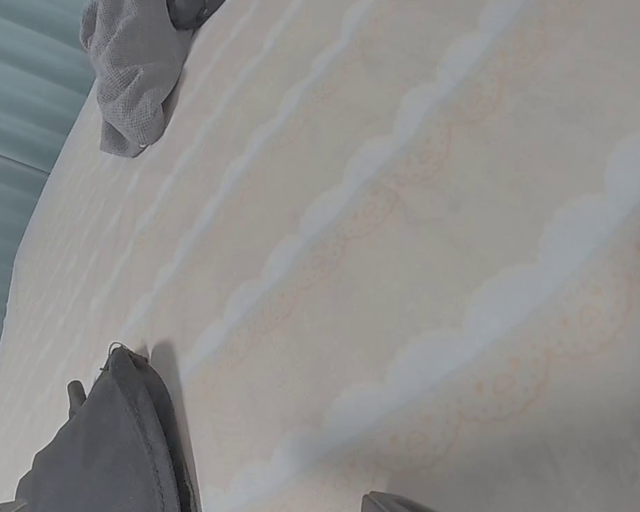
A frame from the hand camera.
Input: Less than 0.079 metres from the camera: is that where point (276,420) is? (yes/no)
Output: No.
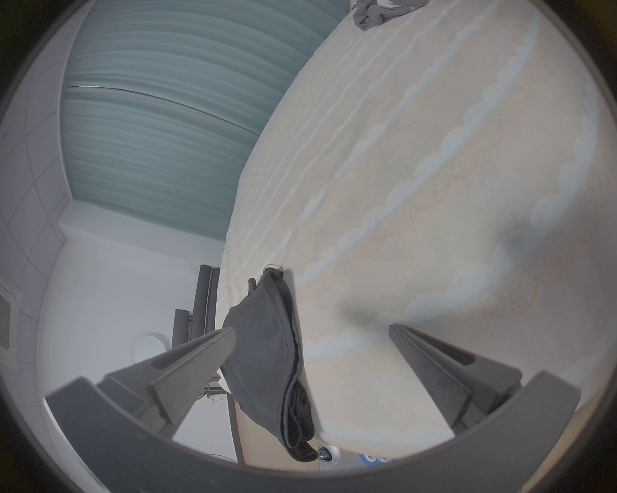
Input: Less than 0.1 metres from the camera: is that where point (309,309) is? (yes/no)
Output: No.
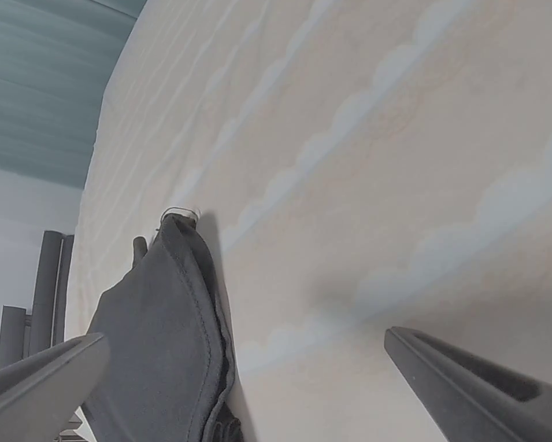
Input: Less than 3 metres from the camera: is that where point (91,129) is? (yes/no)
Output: Yes.
